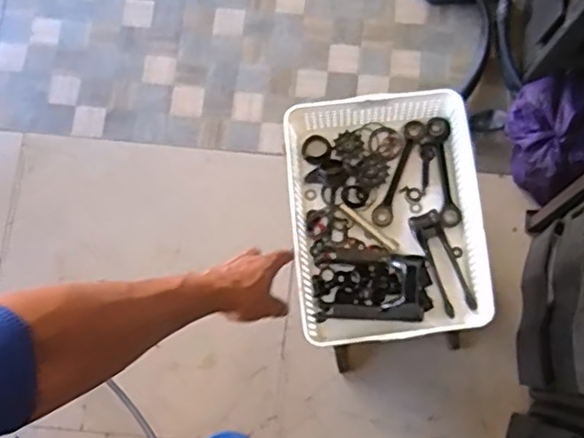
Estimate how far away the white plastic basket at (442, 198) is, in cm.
88.4
